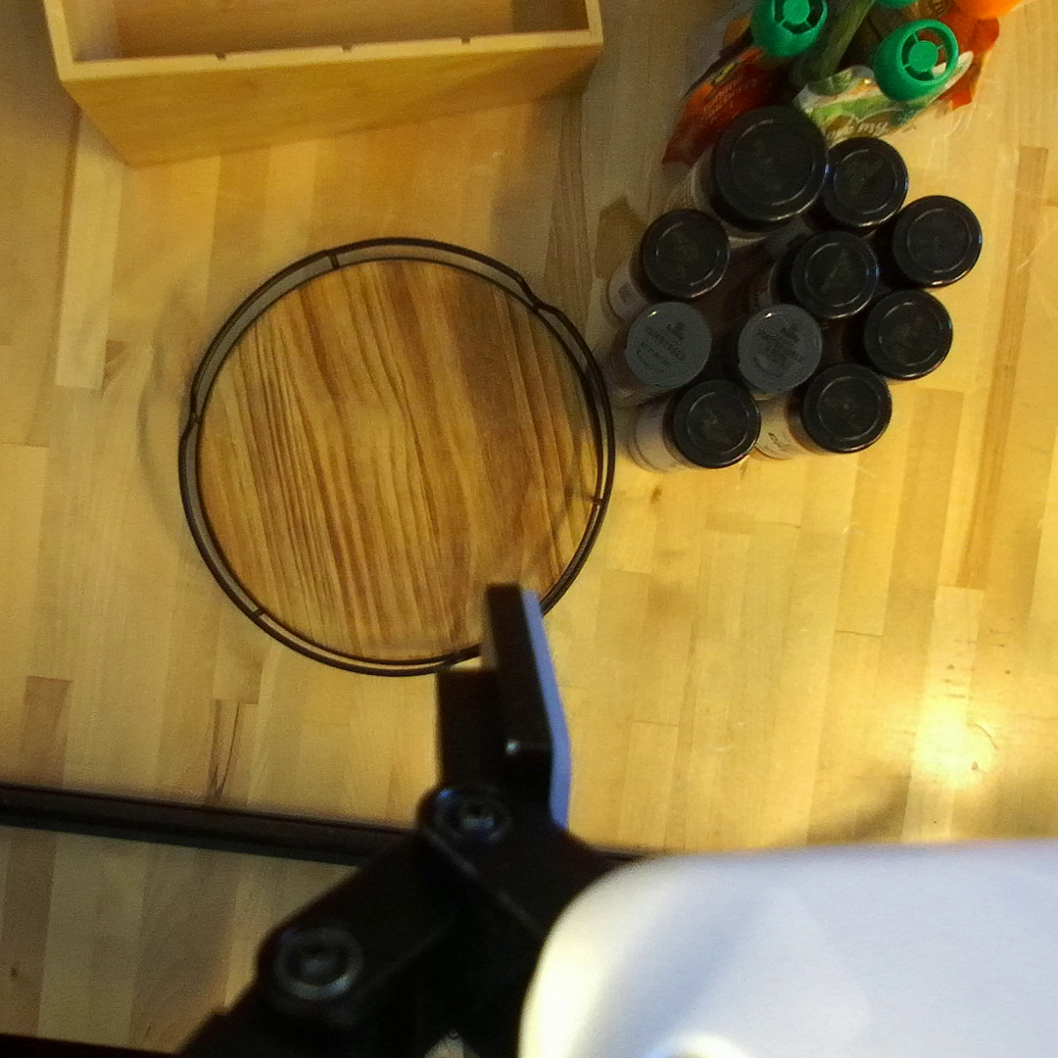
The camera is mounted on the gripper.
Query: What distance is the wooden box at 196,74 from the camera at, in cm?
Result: About 48.8 cm
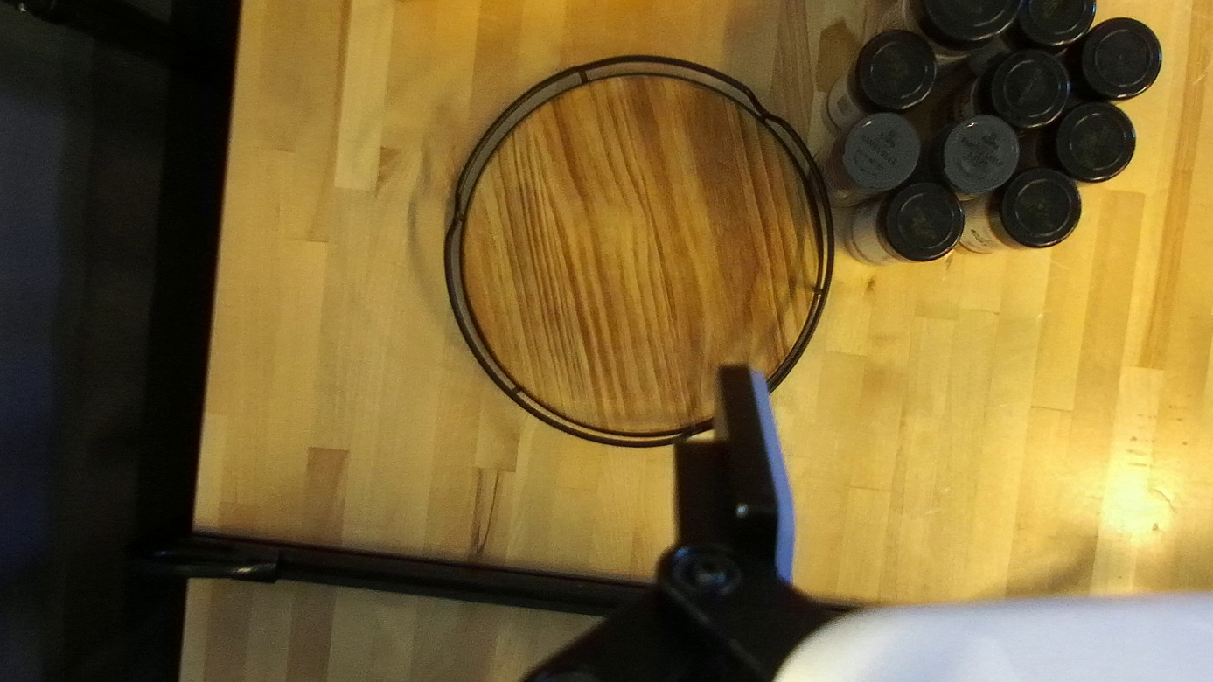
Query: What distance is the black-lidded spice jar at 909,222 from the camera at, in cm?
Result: About 50.0 cm
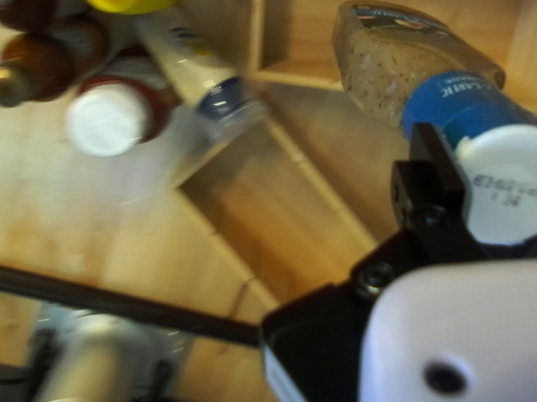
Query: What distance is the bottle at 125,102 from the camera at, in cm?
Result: About 36.0 cm
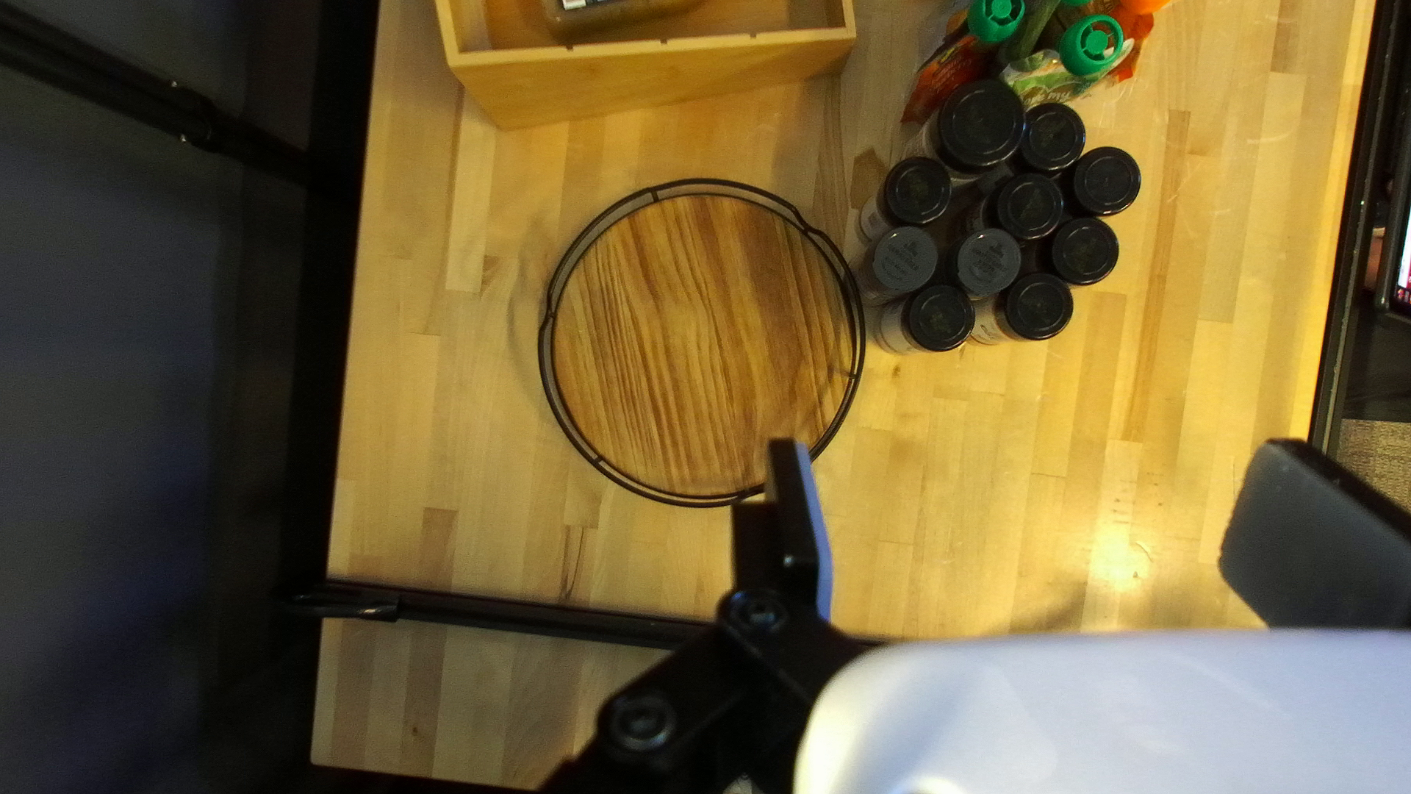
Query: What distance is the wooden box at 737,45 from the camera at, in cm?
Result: About 51.4 cm
